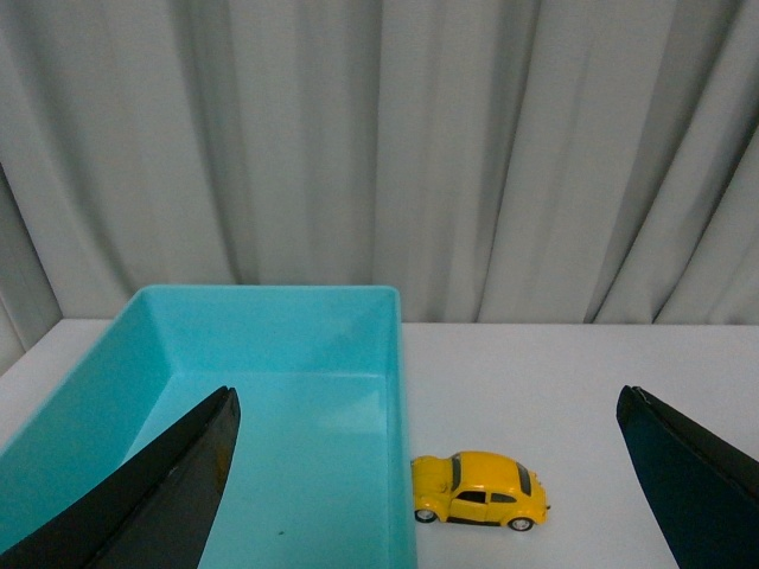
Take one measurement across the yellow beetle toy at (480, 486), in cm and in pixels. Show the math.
Real span ≈ 5.1 cm
Edge pixels: (477, 523), (484, 451)
Span in the image = √((484 − 477)² + (523 − 451)²) = 72 px
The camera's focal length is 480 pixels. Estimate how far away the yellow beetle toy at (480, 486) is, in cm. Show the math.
Distance from the camera = focal length × real span ÷ span in the image = 480 × 5.1 ÷ 72 = 34.0 cm
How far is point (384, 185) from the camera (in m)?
0.468
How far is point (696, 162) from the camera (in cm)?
44.7
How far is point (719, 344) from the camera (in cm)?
55.5
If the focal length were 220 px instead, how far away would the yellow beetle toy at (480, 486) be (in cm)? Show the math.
Distance from the camera = focal length × real span ÷ span in the image = 220 × 5.1 ÷ 72 = 15.6 cm
